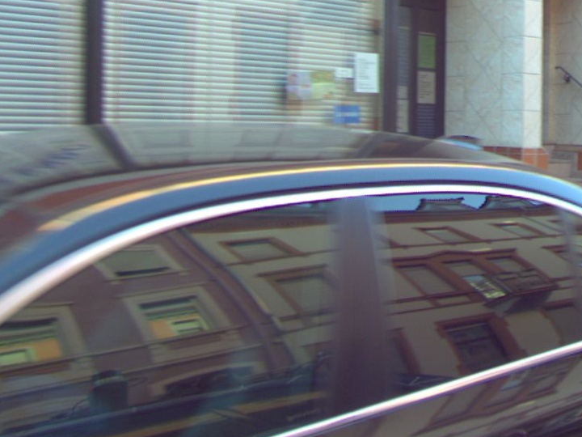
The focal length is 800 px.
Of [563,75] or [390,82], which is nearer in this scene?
[390,82]

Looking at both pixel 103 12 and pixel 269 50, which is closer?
pixel 103 12

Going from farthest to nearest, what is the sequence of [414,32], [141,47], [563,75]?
[563,75] → [414,32] → [141,47]

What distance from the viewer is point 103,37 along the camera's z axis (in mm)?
5181

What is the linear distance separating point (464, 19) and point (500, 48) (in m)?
0.54

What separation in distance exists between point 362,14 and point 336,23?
265 mm

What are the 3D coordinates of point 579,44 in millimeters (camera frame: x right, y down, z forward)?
(3108, -1810, 8215)

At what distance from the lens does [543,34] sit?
6961mm

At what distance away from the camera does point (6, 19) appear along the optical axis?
5.09 meters

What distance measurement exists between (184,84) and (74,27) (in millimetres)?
750

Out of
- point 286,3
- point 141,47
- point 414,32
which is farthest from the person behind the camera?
point 414,32

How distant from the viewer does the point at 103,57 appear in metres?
5.15

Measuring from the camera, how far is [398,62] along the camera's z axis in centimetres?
629

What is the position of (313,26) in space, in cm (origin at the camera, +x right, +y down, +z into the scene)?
(16, -139, 606)

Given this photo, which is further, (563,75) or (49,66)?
(563,75)

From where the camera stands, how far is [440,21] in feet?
25.1

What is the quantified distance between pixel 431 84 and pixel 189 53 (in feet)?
9.44

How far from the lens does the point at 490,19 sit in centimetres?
720

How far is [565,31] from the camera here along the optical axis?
8366 millimetres

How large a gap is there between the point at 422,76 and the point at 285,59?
205 centimetres

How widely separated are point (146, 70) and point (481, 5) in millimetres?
3354

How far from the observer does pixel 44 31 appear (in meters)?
5.20

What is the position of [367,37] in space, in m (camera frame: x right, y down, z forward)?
(0.59, -1.37, 6.29)
